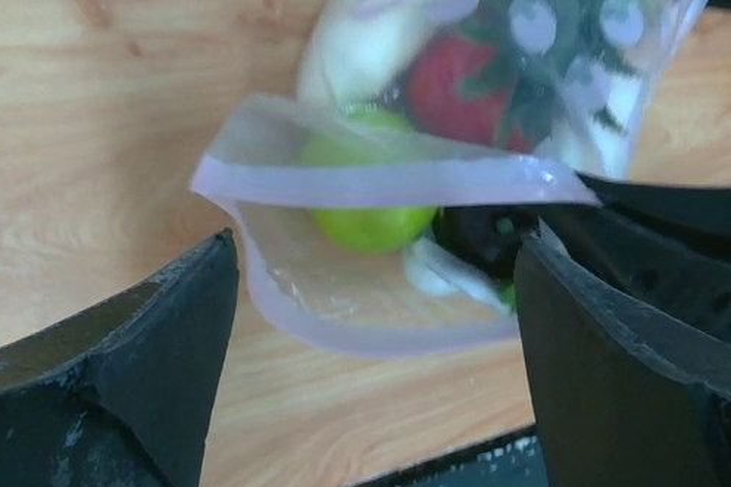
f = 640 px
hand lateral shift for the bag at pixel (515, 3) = 64mm right
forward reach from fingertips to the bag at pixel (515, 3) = 171mm
